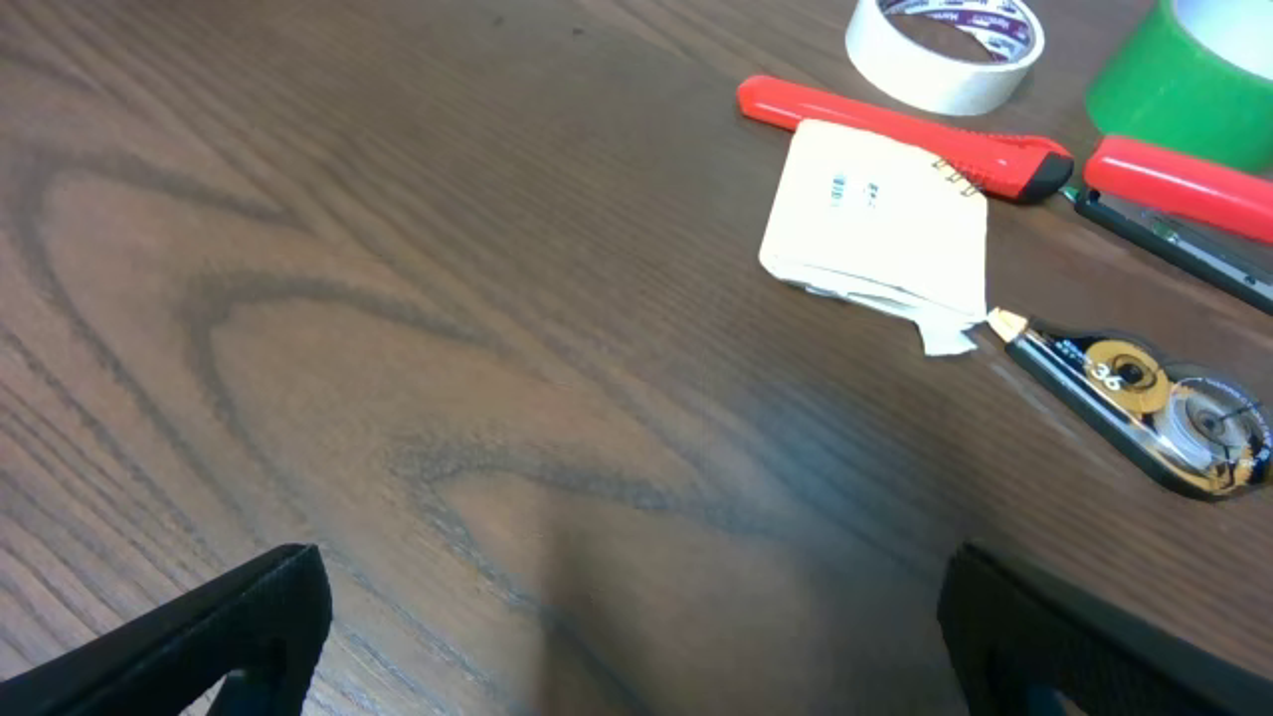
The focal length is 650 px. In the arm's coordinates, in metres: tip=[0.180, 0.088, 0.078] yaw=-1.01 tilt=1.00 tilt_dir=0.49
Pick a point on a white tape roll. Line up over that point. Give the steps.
White tape roll: at (947, 86)
Spot straight below the gripper: (596, 669)
Error right in the picture: about 0.153 m
Error up in the picture: about 0.243 m
Picture right, in the arm's axes = (cos(yaw), sin(yaw)) = (cos(-1.01), sin(-1.01)) = (0.532, -0.847)
Picture up, in the arm's axes = (-sin(yaw), cos(yaw)) = (0.847, 0.532)
Move = error right * picture right + error up * picture up = 0.153 * (0.532, -0.847) + 0.243 * (0.847, 0.532) = (0.287, 0.000) m
Goal = tip + move = (0.180, 0.088) + (0.287, 0.000) = (0.467, 0.088) m
Distance to move = sqrt(0.287^2 + 0.000^2) = 0.287 m
Lined up before moving (within 0.02 m)? 0.287 >= 0.02, so no
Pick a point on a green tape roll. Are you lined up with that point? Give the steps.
Green tape roll: at (1174, 98)
Spot straight below the gripper: (596, 669)
Error right in the picture: about 0.243 m
Error up in the picture: about 0.223 m
Picture right, in the arm's axes = (cos(yaw), sin(yaw)) = (cos(-1.01), sin(-1.01)) = (0.532, -0.847)
Picture up, in the arm's axes = (-sin(yaw), cos(yaw)) = (0.847, 0.532)
Move = error right * picture right + error up * picture up = 0.243 * (0.532, -0.847) + 0.223 * (0.847, 0.532) = (0.318, -0.087) m
Goal = tip + move = (0.180, 0.088) + (0.318, -0.087) = (0.498, 0.001) m
Distance to move = sqrt(0.318^2 + (-0.087)^2) = 0.330 m
Lined up (within 0.02 m)? 0.330 >= 0.02, so no
